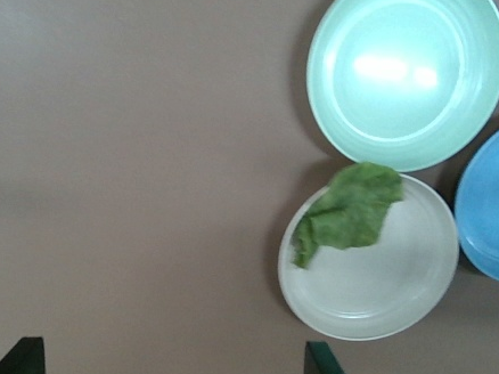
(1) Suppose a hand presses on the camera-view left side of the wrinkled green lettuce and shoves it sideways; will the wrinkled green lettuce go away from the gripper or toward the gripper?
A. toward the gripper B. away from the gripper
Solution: B
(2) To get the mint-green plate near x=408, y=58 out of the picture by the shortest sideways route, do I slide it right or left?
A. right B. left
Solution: A
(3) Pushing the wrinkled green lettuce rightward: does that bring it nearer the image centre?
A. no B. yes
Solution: A
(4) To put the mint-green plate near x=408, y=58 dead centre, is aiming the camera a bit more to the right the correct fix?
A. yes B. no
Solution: A
